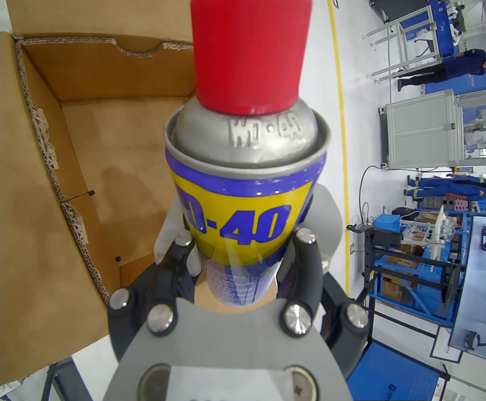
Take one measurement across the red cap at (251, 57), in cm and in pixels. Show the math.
True span ≈ 3.3 cm
Edge pixels: (194, 57), (303, 57)
Span in pixels = 303 − 194 = 109 px
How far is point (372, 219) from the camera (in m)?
2.65
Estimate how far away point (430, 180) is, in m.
3.52
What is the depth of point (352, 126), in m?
2.13
